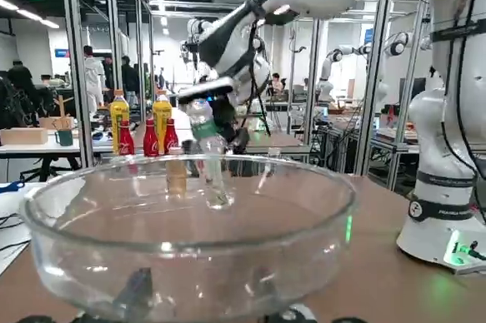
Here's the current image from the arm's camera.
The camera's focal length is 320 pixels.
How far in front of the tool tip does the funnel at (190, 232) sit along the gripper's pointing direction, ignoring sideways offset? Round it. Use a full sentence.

The funnel at (190, 232) lies ahead of the gripper tips, along the gripper axis, by 0.03m.

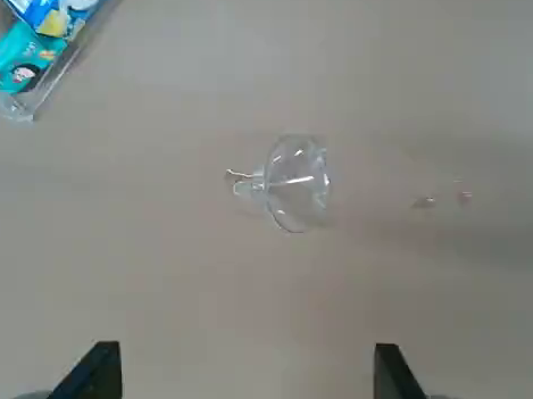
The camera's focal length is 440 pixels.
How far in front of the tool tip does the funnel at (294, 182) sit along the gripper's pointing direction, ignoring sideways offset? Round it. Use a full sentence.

The funnel at (294, 182) lies ahead of the gripper tips, along the gripper axis, by 0.40m.

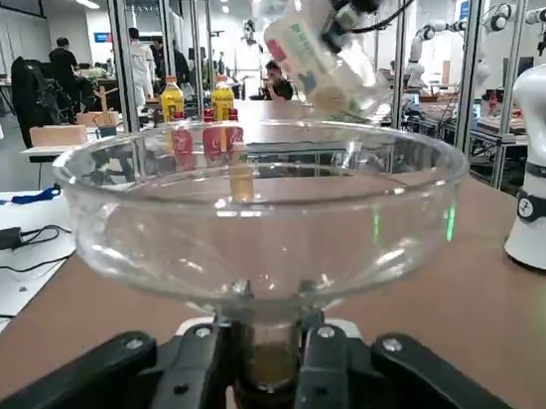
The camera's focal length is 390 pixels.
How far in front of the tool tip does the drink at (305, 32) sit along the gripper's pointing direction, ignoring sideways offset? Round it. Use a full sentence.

The drink at (305, 32) lies ahead of the gripper tips, along the gripper axis, by 0.21m.

